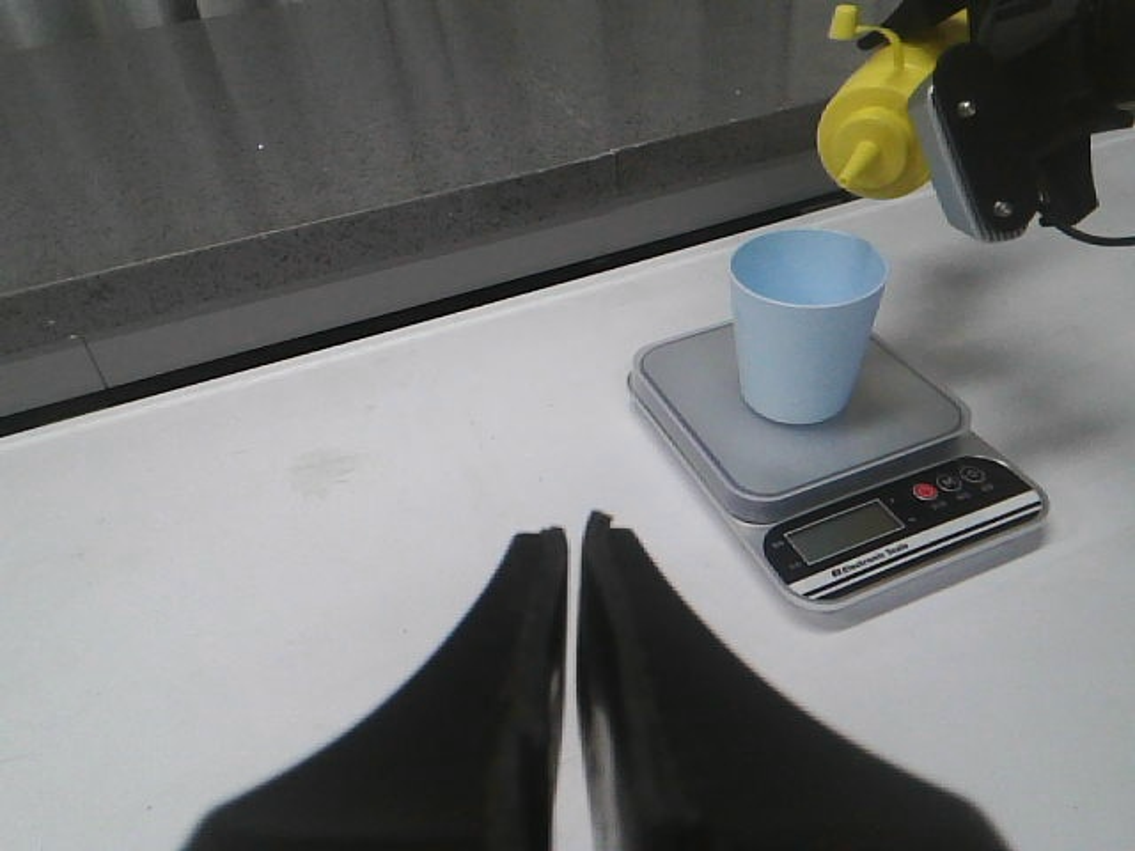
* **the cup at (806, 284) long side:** 100 mm
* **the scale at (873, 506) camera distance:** 431 mm
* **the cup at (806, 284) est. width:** 64 mm
